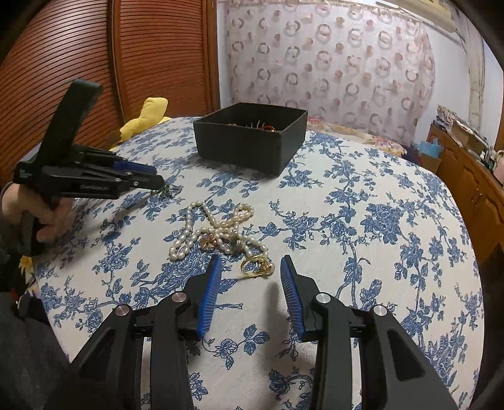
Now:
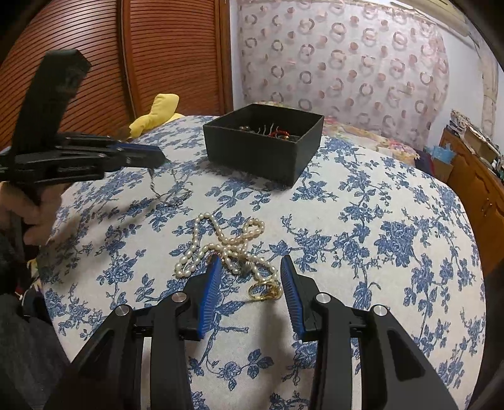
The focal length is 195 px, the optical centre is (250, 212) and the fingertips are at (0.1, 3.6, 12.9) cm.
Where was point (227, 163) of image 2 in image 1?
[217, 158]
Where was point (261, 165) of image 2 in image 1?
[249, 158]
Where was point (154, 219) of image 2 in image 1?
[148, 210]
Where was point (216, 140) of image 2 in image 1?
[206, 137]
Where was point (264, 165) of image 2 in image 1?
[251, 158]
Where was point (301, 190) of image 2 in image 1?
[288, 178]
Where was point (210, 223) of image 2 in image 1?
[202, 210]
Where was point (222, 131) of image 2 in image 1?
[212, 127]
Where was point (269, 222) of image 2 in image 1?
[258, 206]
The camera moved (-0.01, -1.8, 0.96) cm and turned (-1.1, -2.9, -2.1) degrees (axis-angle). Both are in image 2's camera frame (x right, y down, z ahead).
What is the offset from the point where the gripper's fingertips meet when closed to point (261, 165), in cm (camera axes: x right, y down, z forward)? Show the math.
Match in image 1: (249, 158)
Lens distortion: too large to triangulate
Depth by eye ~ 22.3 cm
Right of the camera = (x - centre x) * depth / focal length = (261 - 250) * 22.3 / 195 = 1.3 cm
Down from the camera = (y - centre y) * depth / focal length = (165 - 212) * 22.3 / 195 = -5.4 cm
From the fingertips = (right, down, depth) - fingertips = (1.3, -5.4, 22.3) - (0.1, 3.6, 12.9) = (1.2, -9.0, 9.4) cm
Between the fingers? no
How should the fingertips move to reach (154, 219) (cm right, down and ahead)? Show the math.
Match in image 1: (148, 210)
Lens distortion: too large to triangulate
Depth by eye ~ 19.2 cm
Right of the camera ~ -10.4 cm
Down from the camera ~ 0.7 cm
From the fingertips = (right, down, depth) - fingertips = (-10.4, 0.7, 19.2) - (0.1, 3.6, 12.9) = (-10.5, -2.9, 6.3) cm
Between the fingers? no
